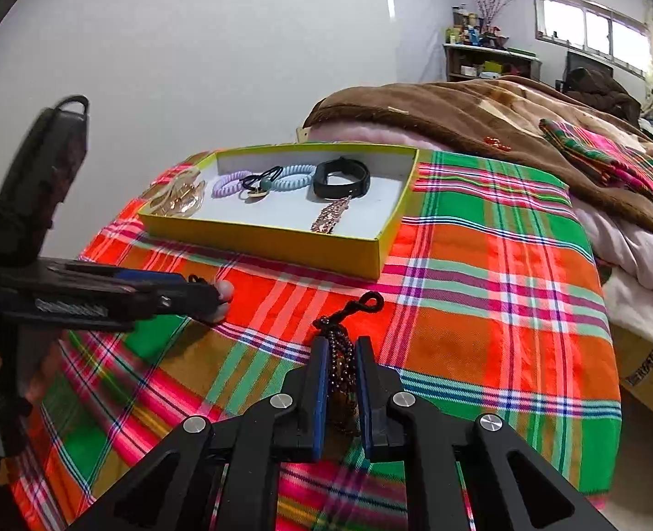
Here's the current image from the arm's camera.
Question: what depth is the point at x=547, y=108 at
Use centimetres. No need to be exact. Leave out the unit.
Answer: 55

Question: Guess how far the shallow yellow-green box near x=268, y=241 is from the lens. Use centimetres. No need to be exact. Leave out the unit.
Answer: 20

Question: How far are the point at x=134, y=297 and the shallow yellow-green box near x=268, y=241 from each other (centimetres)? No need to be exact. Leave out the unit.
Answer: 11

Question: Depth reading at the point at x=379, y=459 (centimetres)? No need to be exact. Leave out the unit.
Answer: 6

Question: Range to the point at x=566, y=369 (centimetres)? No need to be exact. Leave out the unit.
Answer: 11

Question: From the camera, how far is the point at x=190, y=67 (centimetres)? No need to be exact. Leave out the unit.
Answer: 73

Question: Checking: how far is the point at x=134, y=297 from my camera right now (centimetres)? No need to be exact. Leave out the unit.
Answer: 10

